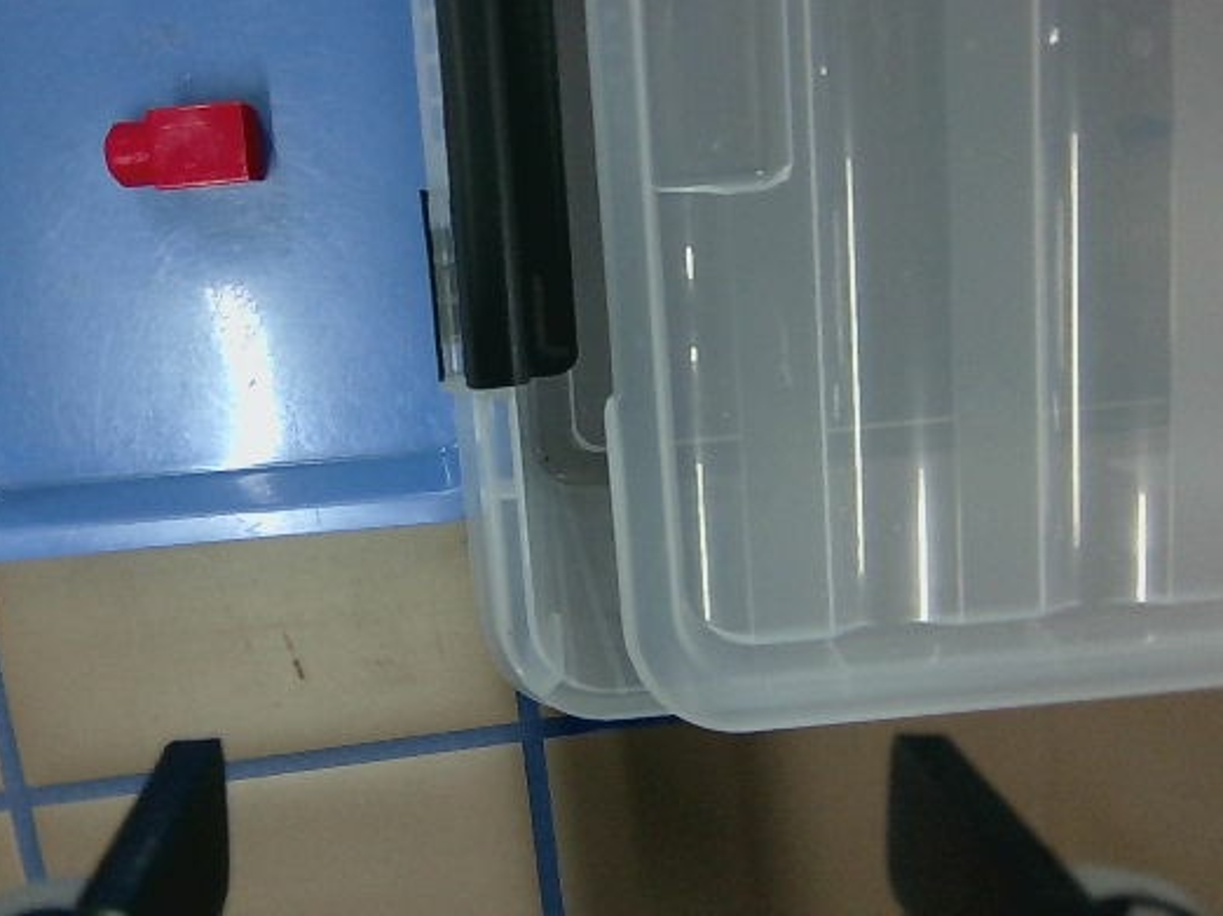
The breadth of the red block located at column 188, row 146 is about 3 centimeters.
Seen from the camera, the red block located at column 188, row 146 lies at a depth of 43 centimeters.
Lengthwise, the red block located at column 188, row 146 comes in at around 6 centimeters.
